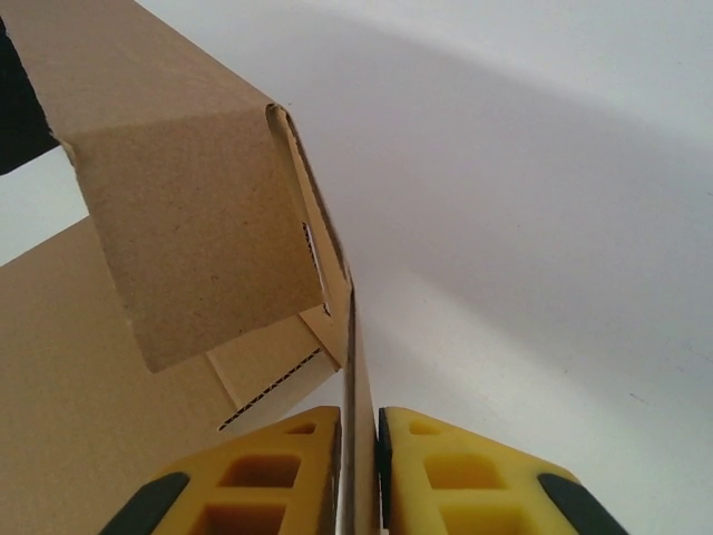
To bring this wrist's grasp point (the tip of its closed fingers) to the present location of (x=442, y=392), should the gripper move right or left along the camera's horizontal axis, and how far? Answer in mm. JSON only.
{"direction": "right", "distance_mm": 42}

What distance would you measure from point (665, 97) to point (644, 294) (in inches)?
4.32

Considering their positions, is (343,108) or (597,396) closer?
(597,396)

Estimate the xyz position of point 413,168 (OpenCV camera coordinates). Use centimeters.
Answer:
(3.3, -5.9, 26.2)

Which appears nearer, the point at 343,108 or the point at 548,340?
the point at 548,340

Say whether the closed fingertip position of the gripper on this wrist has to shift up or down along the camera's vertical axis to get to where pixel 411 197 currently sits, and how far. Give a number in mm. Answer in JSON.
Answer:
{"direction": "up", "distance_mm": 76}

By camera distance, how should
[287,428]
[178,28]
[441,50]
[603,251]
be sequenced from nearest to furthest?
[287,428] → [603,251] → [441,50] → [178,28]

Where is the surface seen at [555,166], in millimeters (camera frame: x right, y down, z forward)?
(108, -55, 238)

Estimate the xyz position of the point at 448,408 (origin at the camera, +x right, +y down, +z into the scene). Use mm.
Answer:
(45, 72, 220)

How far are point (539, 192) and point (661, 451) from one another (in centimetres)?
13.5

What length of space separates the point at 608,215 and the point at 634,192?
1.8 cm

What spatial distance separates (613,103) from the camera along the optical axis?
0.24 m

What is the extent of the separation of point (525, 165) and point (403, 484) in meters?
0.22

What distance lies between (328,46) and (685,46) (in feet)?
0.71

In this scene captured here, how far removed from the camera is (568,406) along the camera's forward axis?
205mm

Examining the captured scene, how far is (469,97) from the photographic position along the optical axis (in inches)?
10.41

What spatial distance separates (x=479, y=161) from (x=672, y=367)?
14.1 centimetres

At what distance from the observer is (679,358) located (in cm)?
19.7

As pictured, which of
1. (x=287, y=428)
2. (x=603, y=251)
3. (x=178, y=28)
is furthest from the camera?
(x=178, y=28)

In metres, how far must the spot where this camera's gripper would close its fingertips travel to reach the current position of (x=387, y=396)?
0.14

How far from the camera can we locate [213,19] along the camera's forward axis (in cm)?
35.0

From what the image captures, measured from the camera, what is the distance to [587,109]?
9.49 inches

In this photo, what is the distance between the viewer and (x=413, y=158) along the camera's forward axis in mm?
264

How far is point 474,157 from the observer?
25.3 centimetres

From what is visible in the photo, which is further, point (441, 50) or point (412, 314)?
point (441, 50)

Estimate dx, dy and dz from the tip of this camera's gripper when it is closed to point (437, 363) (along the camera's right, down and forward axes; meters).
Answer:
(0.040, 0.015, 0.134)

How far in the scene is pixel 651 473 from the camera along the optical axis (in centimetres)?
18.9
